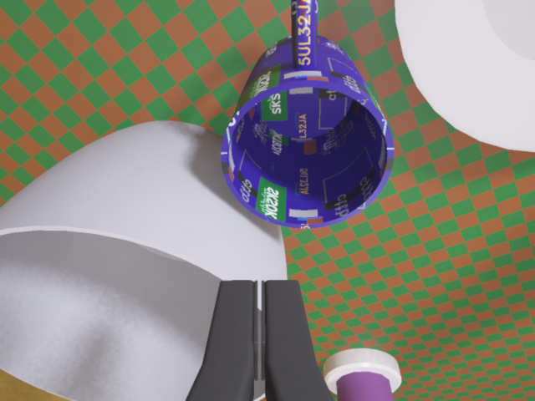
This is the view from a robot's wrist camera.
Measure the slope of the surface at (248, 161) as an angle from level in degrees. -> 89 degrees
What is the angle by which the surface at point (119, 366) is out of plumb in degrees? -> 2 degrees
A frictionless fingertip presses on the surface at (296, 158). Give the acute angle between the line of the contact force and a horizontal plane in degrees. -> 3 degrees
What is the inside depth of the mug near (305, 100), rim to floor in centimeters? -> 8.5 cm
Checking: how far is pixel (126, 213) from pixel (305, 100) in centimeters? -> 13.3 cm
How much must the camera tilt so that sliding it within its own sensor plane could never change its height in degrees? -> 38 degrees
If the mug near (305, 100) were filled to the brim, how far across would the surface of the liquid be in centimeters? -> 6.8 cm
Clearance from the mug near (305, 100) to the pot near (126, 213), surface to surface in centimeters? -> 0.7 cm
